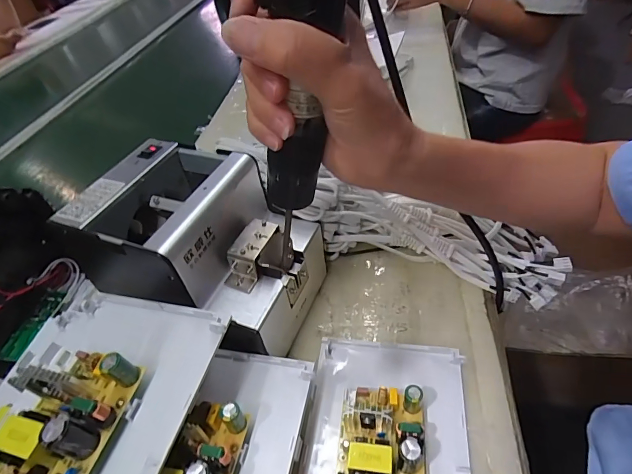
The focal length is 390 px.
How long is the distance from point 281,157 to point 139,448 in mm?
185

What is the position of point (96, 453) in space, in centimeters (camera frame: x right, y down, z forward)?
(-11.9, 11.7, 20.9)

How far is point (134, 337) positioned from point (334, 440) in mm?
164

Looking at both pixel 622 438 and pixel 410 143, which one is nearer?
pixel 410 143

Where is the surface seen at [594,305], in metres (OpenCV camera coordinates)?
(0.570, 0.140, 0.791)

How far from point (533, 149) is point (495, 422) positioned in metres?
0.21

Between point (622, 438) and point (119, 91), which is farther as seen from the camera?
point (119, 91)

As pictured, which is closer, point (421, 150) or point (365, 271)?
point (421, 150)

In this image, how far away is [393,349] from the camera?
342 millimetres

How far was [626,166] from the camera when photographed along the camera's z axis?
29.2 cm

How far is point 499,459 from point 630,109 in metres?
2.00

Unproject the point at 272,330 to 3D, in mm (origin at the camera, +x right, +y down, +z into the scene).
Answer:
(-39, 84, 344)

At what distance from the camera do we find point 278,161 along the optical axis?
0.773 ft

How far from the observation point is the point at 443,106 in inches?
25.88

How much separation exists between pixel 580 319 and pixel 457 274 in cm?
62.0

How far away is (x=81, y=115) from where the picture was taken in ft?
2.98

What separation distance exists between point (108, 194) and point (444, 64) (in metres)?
0.64

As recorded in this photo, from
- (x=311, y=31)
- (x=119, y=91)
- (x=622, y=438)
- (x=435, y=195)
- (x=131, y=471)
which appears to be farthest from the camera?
(x=119, y=91)

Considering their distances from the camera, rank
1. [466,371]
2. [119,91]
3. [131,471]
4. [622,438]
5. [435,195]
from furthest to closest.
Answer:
[119,91], [622,438], [466,371], [435,195], [131,471]

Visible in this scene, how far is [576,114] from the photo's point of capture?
1.04 meters

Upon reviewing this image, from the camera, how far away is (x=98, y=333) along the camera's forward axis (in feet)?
0.91

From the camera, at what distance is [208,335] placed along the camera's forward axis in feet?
0.85

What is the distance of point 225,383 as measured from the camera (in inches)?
11.77
